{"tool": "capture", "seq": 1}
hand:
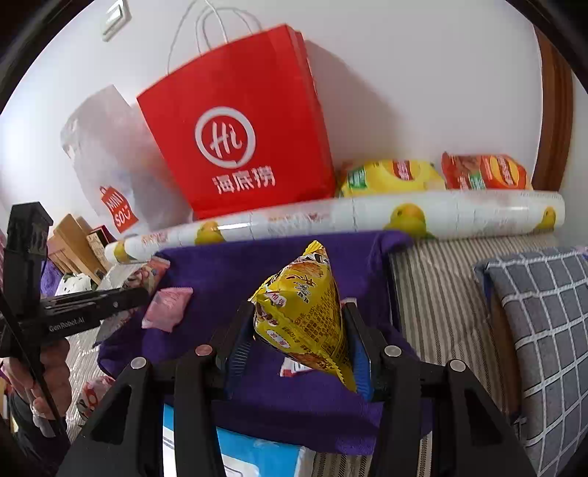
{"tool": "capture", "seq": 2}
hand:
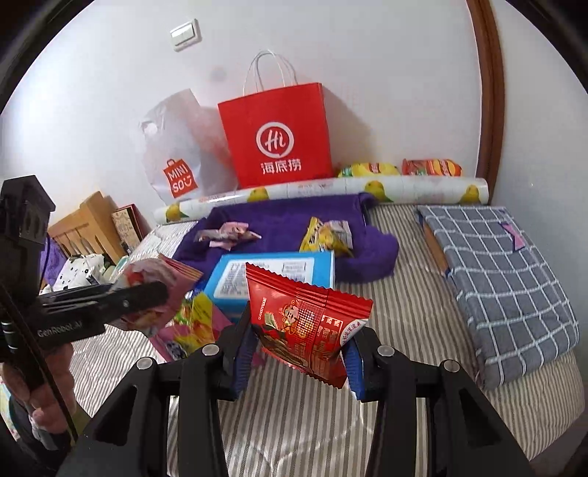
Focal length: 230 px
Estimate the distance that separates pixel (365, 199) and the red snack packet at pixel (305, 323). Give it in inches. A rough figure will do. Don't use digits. fifteen inches
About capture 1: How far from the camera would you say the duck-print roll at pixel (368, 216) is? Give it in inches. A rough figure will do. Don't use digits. nine inches
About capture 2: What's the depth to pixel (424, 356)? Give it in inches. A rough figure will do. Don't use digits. eight inches
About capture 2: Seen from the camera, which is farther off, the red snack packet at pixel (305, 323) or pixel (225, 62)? pixel (225, 62)
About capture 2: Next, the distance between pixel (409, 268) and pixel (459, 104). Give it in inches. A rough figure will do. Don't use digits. twenty inches
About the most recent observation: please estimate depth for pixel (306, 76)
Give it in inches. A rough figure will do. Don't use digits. seventeen inches
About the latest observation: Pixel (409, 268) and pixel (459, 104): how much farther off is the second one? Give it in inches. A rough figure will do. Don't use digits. three inches
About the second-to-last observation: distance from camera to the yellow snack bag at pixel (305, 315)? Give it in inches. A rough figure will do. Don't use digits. four inches
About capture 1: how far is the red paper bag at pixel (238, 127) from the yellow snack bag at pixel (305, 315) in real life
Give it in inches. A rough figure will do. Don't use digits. nine inches
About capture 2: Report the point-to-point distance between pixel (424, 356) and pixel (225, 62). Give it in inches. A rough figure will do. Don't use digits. twenty-eight inches
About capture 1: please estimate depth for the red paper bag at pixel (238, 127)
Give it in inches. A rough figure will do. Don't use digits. nine inches
